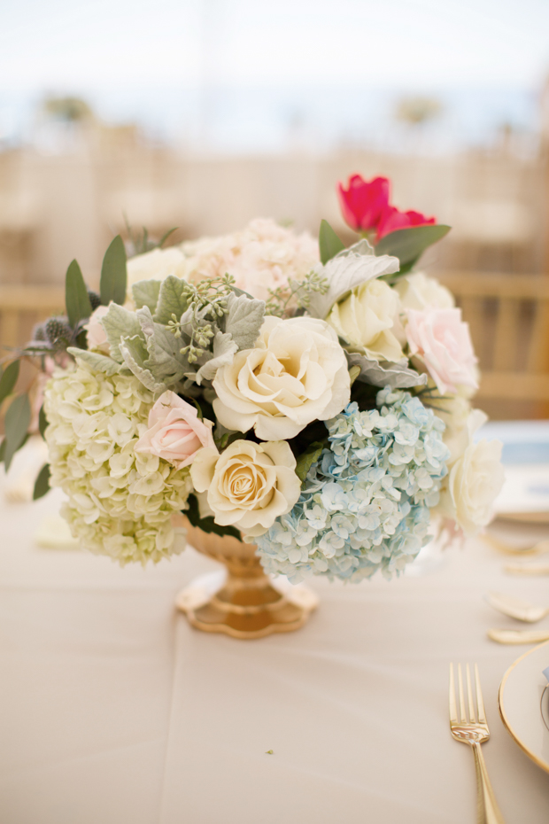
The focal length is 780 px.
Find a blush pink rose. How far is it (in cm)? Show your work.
Position in the image: (443, 346)
Edges: (421, 310), (472, 388)
Size in the image = √((472 - 421)² + (388 - 310)²) = 93 px
Physical size ≈ 6.3 cm
Depth = focal length · physical size / size in the image = 780 · 6.3 / 93 = 52.8 cm
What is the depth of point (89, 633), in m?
0.594
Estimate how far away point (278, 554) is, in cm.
50.1
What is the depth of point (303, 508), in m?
0.494
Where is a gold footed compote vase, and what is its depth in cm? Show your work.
Position in the image: (242, 592)
Edges: (187, 539), (304, 622)
Size in the image = √((304 - 187)² + (622 - 539)²) = 143 px
Physical size ≈ 11.3 cm
Depth = focal length · physical size / size in the image = 780 · 11.3 / 143 = 61.6 cm
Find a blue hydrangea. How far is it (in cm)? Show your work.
Position in the image: (363, 495)
Edges: (294, 582), (430, 410)
Size in the image = √((430 - 294)² + (582 - 410)²) = 219 px
Physical size ≈ 13.8 cm
Depth = focal length · physical size / size in the image = 780 · 13.8 / 219 = 49.2 cm
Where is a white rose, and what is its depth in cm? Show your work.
Position in the image: (284, 380)
Edges: (219, 419), (339, 346)
Size in the image = √((339 - 219)² + (419 - 346)²) = 140 px
Physical size ≈ 8.6 cm
Depth = focal length · physical size / size in the image = 780 · 8.6 / 140 = 47.9 cm
